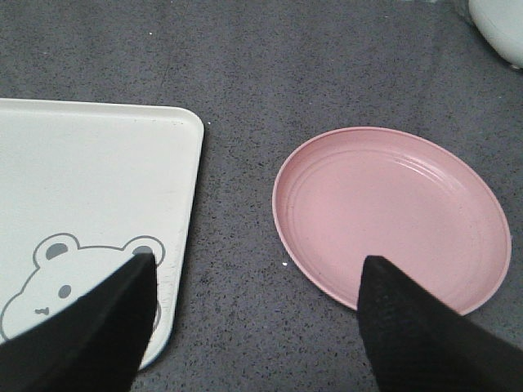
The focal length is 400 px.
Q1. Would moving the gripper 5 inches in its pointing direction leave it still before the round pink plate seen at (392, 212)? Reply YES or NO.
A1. YES

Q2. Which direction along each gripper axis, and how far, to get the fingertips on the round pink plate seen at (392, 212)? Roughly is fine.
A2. right: 5 inches, down: 3 inches, forward: 9 inches

